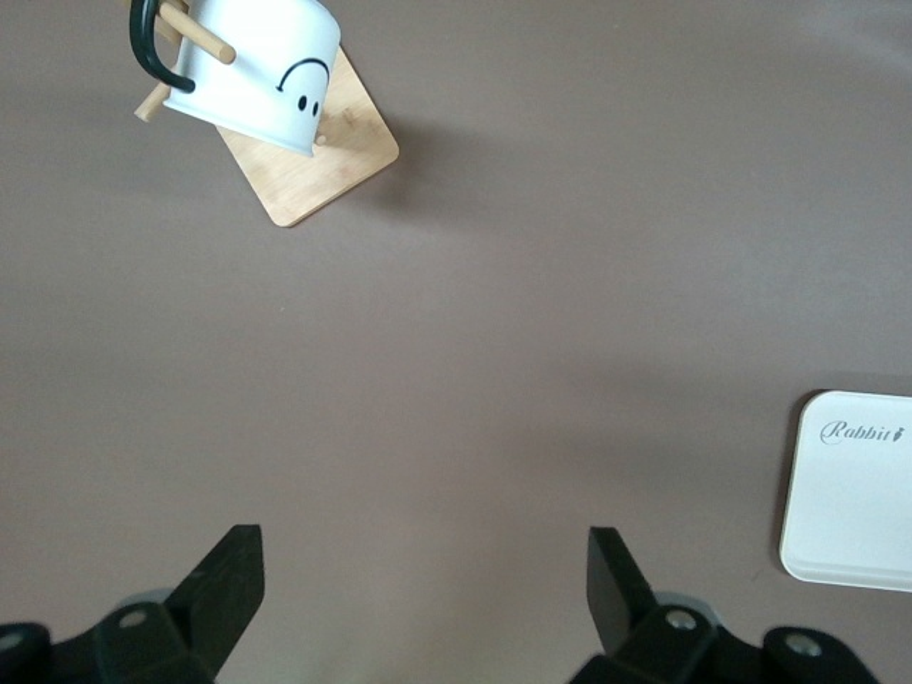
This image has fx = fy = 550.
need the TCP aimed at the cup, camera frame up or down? up
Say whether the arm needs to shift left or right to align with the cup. left
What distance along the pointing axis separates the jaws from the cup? ~0.183 m
